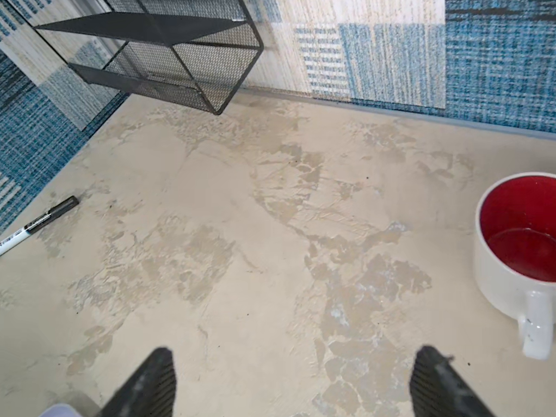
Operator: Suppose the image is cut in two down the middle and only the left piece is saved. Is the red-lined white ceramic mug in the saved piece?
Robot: no
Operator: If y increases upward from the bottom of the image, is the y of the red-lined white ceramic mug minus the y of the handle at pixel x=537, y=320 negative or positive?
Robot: positive
